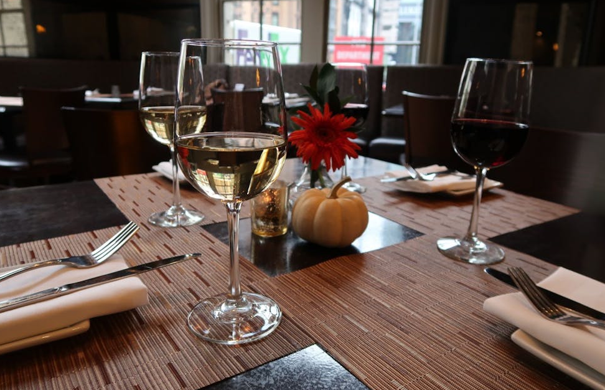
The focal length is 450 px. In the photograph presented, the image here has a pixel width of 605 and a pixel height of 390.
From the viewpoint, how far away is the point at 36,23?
611 cm

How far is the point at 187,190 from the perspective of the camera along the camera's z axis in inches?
42.0

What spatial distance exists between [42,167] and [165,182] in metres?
2.07

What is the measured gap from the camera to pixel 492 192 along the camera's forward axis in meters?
1.12

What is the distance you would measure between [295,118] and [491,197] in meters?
0.57

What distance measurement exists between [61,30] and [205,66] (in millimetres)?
7090

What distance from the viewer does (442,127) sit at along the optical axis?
2.23 m

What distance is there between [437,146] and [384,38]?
3.68 meters

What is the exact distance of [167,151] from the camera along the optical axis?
162cm

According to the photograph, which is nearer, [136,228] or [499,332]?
[499,332]

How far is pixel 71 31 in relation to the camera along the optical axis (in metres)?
6.50

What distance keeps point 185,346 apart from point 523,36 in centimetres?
527

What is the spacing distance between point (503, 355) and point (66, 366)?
0.44 metres

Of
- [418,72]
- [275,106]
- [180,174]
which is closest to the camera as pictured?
[275,106]

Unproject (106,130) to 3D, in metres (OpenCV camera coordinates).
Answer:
(-0.64, -0.21, 1.47)

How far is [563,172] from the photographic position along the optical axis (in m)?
1.31

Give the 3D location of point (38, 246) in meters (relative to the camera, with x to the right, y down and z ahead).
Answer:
(-0.43, 0.08, 0.72)

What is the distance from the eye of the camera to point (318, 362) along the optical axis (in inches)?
17.7

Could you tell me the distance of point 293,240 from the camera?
0.78 m

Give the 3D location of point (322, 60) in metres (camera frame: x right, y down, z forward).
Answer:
(0.25, -1.72, 5.72)

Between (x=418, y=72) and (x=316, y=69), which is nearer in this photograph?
(x=316, y=69)

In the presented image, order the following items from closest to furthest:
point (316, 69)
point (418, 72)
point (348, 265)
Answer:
point (348, 265), point (316, 69), point (418, 72)

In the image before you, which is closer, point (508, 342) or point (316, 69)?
point (508, 342)
